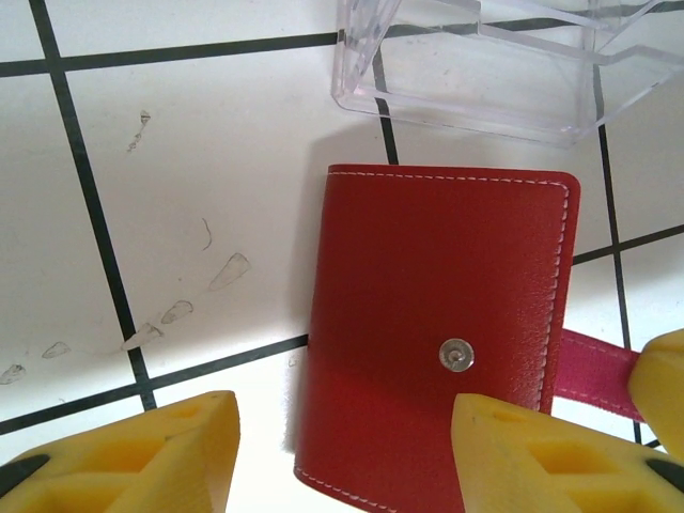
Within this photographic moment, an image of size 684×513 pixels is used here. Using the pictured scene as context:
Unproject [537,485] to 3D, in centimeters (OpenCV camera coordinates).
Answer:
(2.7, 3.1, 5.7)

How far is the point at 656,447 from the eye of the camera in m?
0.21

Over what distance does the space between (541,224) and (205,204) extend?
9.9 centimetres

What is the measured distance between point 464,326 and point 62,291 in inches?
4.65

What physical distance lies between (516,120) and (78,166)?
15.7 centimetres

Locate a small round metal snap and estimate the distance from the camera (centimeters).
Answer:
[455,354], 11.4 centimeters

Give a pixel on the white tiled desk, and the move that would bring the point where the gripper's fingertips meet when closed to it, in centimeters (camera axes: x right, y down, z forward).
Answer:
(214,160), offset (-4.2, -6.6, 4.3)

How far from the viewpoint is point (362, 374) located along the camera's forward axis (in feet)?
0.41

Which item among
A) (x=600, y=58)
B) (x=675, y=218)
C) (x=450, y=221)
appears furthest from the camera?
(x=675, y=218)

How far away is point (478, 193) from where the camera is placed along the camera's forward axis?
113 millimetres

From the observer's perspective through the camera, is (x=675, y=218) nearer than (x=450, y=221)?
No

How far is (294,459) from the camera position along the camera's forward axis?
0.14 metres

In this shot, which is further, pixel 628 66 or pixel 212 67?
pixel 628 66

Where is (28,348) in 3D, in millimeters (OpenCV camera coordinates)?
(-93, 27, 125)

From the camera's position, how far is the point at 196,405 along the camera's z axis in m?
0.08

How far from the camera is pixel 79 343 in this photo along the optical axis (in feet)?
0.42

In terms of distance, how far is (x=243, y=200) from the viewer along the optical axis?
14.0cm

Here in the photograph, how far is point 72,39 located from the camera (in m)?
0.12
